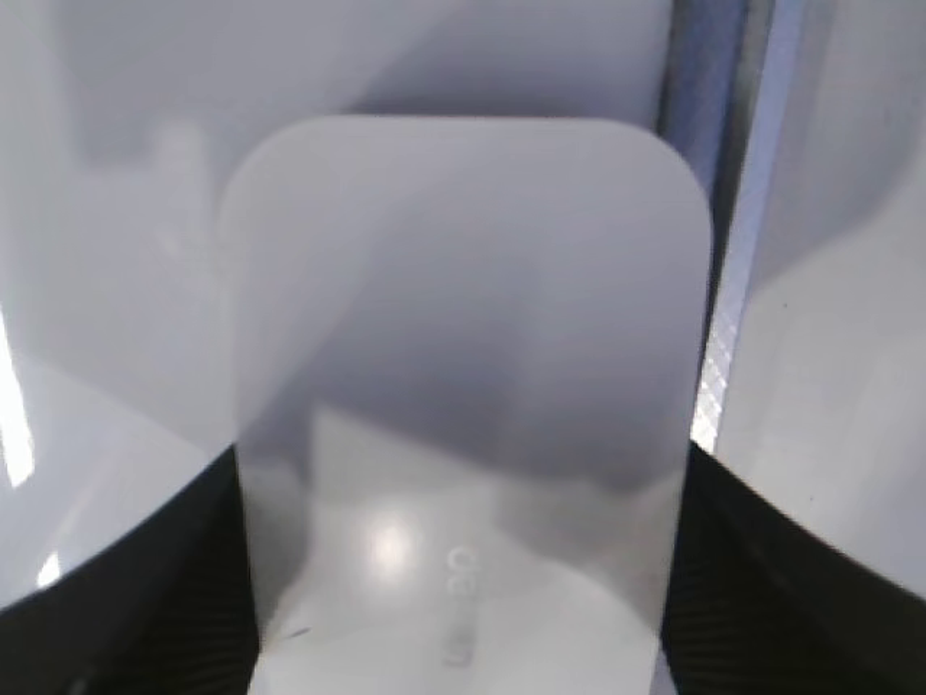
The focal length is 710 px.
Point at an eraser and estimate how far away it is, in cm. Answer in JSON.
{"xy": [463, 320], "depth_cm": 9.3}
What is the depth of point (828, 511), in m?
0.155
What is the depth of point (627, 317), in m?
0.093
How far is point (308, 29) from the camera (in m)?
0.110
